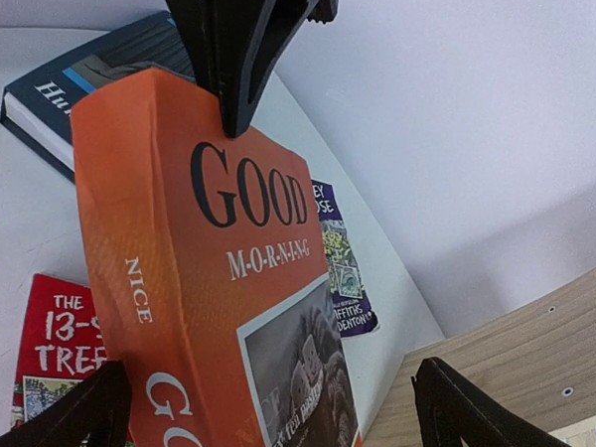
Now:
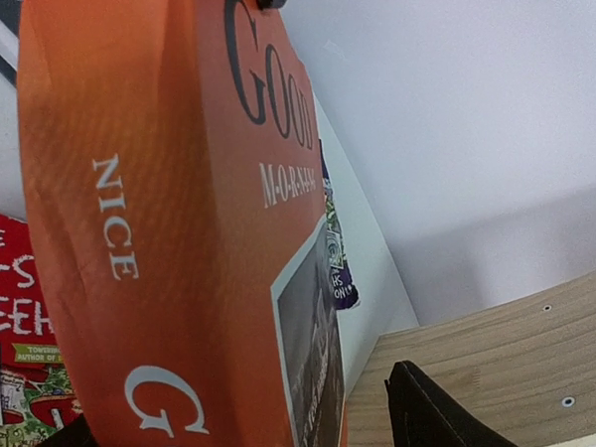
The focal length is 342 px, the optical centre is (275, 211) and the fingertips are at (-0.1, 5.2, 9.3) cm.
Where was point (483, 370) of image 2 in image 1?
[494, 372]
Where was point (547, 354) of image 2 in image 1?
[550, 351]
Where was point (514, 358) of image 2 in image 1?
[521, 358]
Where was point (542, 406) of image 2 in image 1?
[545, 398]
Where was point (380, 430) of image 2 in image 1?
[410, 434]
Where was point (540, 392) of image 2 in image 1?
[543, 386]
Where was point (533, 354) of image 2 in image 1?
[538, 353]
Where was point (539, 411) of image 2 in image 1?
[542, 403]
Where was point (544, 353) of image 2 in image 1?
[547, 351]
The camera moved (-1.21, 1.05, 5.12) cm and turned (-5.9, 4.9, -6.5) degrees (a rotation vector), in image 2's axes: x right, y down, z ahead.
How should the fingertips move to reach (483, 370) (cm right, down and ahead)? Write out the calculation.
Match in image 1: (494, 372)
Lens distortion: significant, but it mostly cancels in the depth
Without the rotation = (494, 372) rotated by (5.9, -4.9, 6.5) degrees = (431, 344)
Parallax in x = 431 - 483 = -52 px
Pixels from centre = 431 - 275 = 156 px
Depth = (focal length × move right - pixels from centre × move ahead) / parallax = (342 × (-1.21) - 156 × 5.12) / (-52) = (-413.82 - 798.72) / (-52) = -1212.54 / (-52) = 23.3 cm
Right of the camera ≈ 17.8 cm
Down from the camera ≈ 13.6 cm
From the fingertips = (right, down, depth) - fingertips = (17.8, 13.6, 23.3) - (-0.1, 5.2, 9.3) = (17.9, 8.4, 14.0) cm
Between the fingers? no
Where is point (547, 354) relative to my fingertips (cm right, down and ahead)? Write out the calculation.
Match in image 1: (550, 351)
Lens distortion: too large to triangulate
Estimated depth ≈ 20.5 cm
Right of the camera ≈ 22.8 cm
Down from the camera ≈ 12.0 cm
From the fingertips = (right, down, depth) - fingertips = (22.8, 12.0, 20.5) - (-0.1, 5.2, 9.3) = (22.9, 6.8, 11.2) cm
Between the fingers? no
